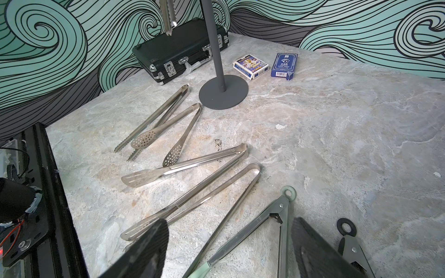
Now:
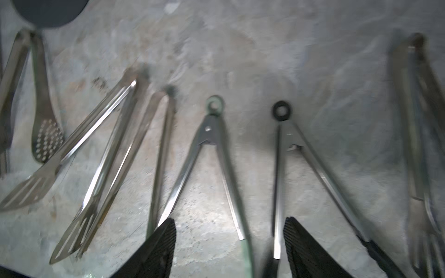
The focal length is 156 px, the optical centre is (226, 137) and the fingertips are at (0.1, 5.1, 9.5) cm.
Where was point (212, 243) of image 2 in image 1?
out of view
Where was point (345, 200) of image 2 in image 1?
out of view
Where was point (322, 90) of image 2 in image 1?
[389, 230]
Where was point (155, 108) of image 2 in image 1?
[244, 173]
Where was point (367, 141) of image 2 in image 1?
out of view
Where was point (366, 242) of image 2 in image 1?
out of view
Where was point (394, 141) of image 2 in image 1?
out of view
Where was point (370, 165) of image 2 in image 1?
out of view
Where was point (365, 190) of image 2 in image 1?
out of view
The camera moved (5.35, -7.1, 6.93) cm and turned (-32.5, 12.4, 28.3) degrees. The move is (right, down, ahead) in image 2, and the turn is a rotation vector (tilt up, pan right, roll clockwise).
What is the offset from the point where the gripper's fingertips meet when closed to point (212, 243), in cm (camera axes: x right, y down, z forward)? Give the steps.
Same point in image 1: out of view, so can't triangulate
Estimated depth ≈ 20.3 cm
Right of the camera ≈ -1.9 cm
Down from the camera ≈ 12.9 cm
Offset = (right, down, depth) - fingertips = (-1.9, 12.9, 20.3) - (0.1, 5.1, 9.5) = (-2.0, 7.8, 10.8) cm
Between the fingers? no
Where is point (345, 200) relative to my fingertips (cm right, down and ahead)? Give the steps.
Same point in image 1: out of view, so can't triangulate
Estimated depth ≈ 18.8 cm
Right of the camera ≈ 14.3 cm
Down from the camera ≈ 7.0 cm
Offset = (right, down, depth) - fingertips = (14.3, 7.0, 18.8) - (0.1, 5.1, 9.5) = (14.2, 1.9, 9.3) cm
Between the fingers? no
